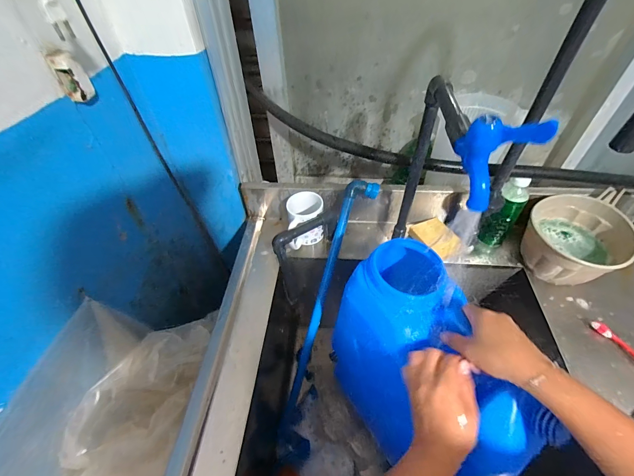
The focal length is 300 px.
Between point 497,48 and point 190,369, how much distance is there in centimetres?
82.8

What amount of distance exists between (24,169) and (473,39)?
29.08 inches

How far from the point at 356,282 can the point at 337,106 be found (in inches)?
16.44

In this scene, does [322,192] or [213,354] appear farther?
[322,192]

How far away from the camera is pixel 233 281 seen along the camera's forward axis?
63.8cm

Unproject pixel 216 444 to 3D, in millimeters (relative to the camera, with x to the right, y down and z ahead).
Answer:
(-150, 308, 455)

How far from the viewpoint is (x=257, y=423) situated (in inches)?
27.25

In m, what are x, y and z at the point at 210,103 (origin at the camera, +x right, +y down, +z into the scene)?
(-0.209, -0.263, 0.594)

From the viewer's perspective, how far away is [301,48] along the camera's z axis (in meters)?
0.602

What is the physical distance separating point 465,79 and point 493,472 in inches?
25.87

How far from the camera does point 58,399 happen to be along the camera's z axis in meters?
0.445

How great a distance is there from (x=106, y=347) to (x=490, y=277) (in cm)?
75.2

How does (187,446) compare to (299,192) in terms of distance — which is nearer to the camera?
(187,446)

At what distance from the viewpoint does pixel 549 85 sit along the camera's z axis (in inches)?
16.13

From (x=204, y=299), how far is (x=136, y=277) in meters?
0.281

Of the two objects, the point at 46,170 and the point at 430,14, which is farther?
the point at 430,14

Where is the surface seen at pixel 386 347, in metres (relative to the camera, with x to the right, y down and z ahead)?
(0.103, 0.162, 0.452)

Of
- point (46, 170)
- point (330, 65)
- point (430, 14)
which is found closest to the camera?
point (46, 170)

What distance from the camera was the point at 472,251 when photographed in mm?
674

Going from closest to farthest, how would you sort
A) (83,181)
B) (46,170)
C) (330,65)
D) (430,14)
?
(46,170), (83,181), (430,14), (330,65)

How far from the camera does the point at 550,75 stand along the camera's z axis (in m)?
0.407

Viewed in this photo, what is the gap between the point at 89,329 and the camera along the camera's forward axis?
1.573ft

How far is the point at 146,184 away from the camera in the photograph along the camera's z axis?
1.983ft
